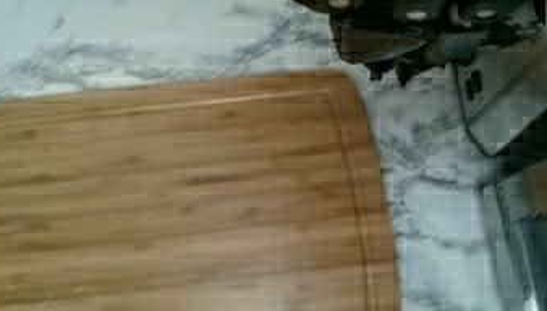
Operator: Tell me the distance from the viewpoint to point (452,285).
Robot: 37.8cm
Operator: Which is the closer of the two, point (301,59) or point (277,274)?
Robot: Point (277,274)
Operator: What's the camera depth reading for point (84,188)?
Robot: 39.6cm
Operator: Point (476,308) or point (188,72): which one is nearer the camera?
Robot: Point (476,308)
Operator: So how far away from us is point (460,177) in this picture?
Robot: 40.0cm
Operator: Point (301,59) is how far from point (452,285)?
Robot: 22.4cm
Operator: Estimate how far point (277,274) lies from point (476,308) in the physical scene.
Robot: 15.5cm
